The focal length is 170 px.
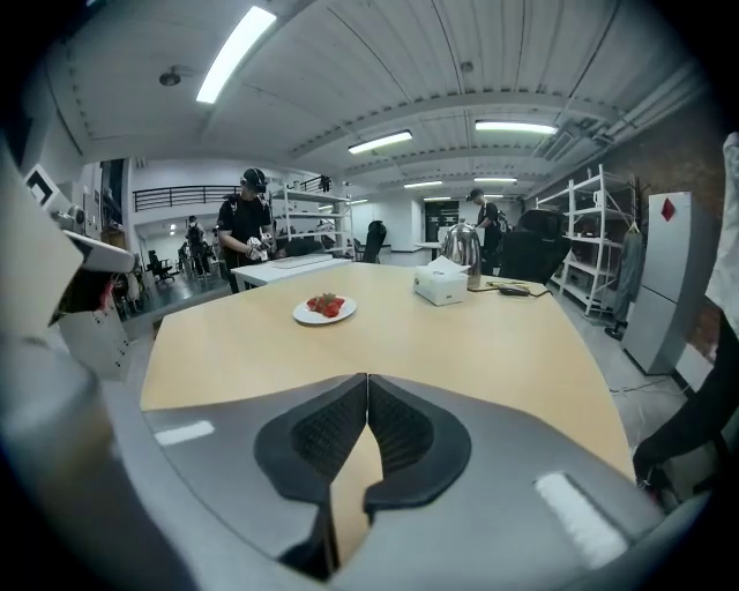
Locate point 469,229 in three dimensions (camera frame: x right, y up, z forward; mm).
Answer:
(322, 198, 509)

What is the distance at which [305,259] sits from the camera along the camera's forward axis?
115.0 cm

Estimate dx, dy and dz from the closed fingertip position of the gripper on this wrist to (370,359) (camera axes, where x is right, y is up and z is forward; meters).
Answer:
(0.006, -0.052, 0.144)

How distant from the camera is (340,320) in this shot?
377mm

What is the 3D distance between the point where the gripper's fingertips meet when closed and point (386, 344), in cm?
18.5

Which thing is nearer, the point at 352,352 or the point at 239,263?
the point at 352,352

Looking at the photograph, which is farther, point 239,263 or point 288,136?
point 288,136

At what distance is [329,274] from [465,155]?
4.254 m

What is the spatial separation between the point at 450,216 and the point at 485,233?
3.042 meters

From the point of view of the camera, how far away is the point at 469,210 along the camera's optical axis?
14.262ft

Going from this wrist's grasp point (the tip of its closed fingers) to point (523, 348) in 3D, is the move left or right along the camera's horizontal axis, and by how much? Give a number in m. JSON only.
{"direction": "right", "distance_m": 0.265}

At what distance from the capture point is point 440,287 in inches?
15.80

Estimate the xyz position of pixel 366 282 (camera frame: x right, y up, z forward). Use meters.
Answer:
(-0.015, 0.029, 0.658)

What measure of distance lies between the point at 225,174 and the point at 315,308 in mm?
8497

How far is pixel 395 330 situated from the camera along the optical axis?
325 mm

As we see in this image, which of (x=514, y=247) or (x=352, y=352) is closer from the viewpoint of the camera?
(x=352, y=352)

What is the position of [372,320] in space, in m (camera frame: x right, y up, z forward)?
(0.004, -0.066, 0.370)

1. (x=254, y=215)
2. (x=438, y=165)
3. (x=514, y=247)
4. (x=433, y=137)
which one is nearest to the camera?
(x=514, y=247)

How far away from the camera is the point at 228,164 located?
14.561 ft

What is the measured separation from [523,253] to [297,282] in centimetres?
125.5

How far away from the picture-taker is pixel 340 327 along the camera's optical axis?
1.142ft

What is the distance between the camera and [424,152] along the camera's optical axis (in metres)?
3.348

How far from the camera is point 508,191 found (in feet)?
13.214

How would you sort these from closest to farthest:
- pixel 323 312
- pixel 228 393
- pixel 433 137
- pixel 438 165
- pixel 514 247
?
pixel 228 393, pixel 323 312, pixel 514 247, pixel 433 137, pixel 438 165

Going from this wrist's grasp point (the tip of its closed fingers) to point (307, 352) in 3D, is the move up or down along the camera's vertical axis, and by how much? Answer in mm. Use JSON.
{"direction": "down", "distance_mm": 51}

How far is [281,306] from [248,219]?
1.298 meters

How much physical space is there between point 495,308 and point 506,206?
604.0 cm
